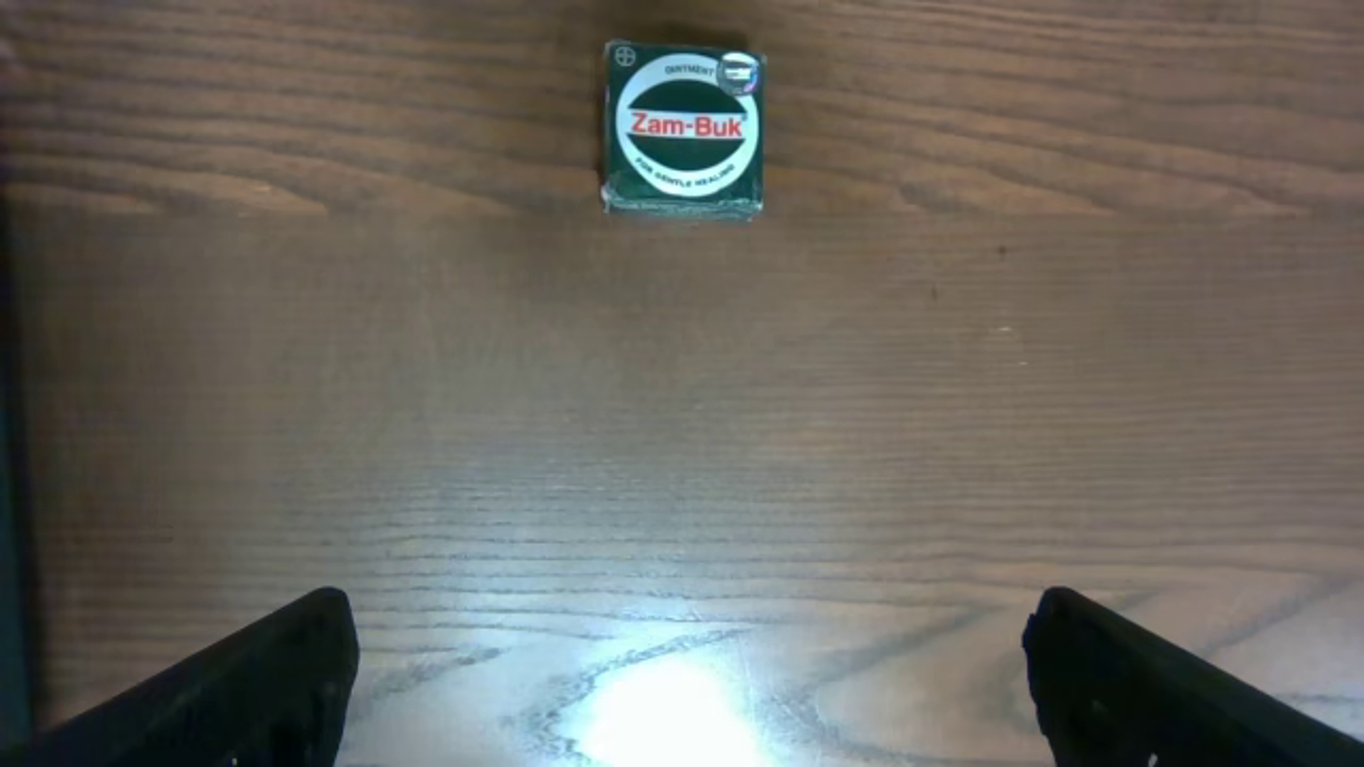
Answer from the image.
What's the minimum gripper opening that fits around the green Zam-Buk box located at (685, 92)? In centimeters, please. Close to 6.1 cm.
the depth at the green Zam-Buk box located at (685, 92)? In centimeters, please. 26.9 cm.
